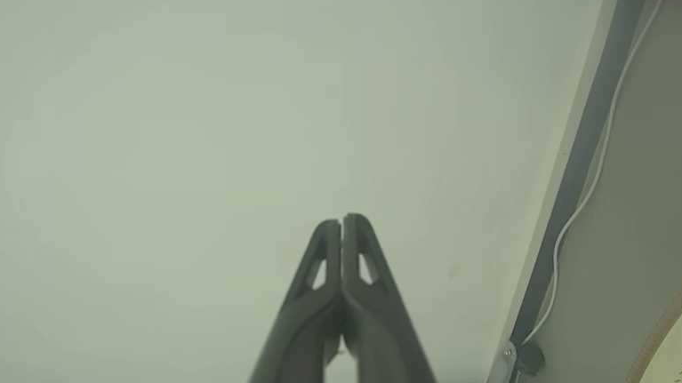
Q: How far is the spot at (145, 203) from me, looking through this camera in millimeters? Return JSON.
A: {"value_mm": 720}
Q: i need the depth for the spot at (535, 333)
Report lengths in millimeters. Return JSON.
A: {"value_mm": 960}
Q: Estimate the true distance between the spot at (516, 261) and the spot at (266, 219). Report lengths in millimeters. Return JSON.
A: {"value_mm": 502}
Q: distance from camera to the spot at (619, 357) in millimeters? Return JSON.
A: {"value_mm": 712}
Q: What's the depth of the spot at (516, 261) in this frame in millimeters? Return JSON.
A: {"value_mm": 875}
Q: Depth to the spot at (587, 183), please. Report lengths in millimeters. Return JSON.
A: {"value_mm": 781}
Q: Report the depth value at the spot at (520, 83). Report lengths in millimeters. Return JSON.
A: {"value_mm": 704}
